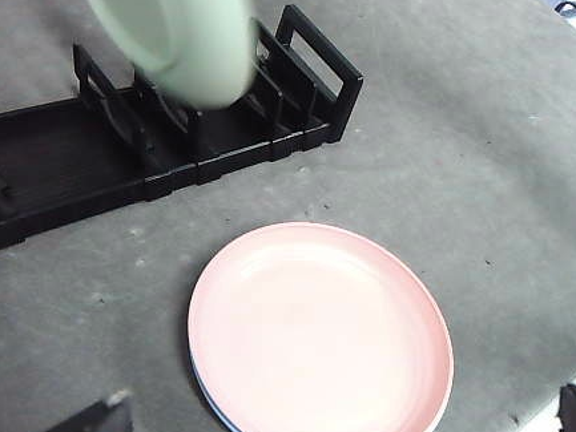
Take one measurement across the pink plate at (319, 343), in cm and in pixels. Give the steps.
Actual size ≈ 19.9 cm
Edge pixels: (192, 299), (449, 395)
Size in the image = √((449 - 192)² + (395 - 299)²) = 274 px
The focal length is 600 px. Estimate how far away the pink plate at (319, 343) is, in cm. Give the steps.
Distance from the camera = focal length × actual size / size in the image = 600 × 19.9 / 274 = 43.6 cm
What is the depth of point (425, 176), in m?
0.639
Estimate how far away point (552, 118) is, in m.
0.787
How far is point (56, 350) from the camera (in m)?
0.408
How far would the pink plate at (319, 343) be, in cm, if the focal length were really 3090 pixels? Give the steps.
Distance from the camera = focal length × actual size / size in the image = 3090 × 19.9 / 274 = 224.4 cm
